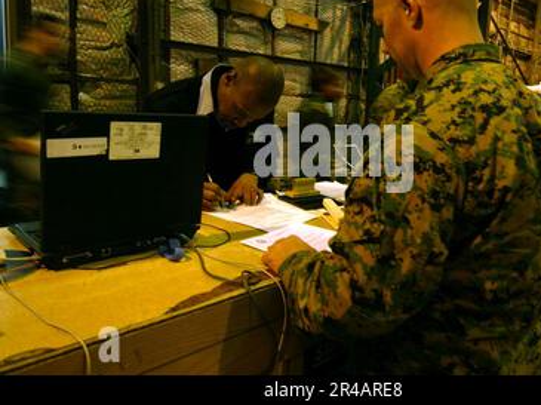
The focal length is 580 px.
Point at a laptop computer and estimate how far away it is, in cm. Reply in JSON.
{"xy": [116, 184], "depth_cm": 99.6}
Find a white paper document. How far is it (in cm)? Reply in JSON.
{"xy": [266, 214], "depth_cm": 140.1}
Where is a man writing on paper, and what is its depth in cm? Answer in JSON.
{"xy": [227, 122], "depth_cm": 168.4}
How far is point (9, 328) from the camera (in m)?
0.831
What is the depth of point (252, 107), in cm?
157.2
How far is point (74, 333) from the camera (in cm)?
83.2
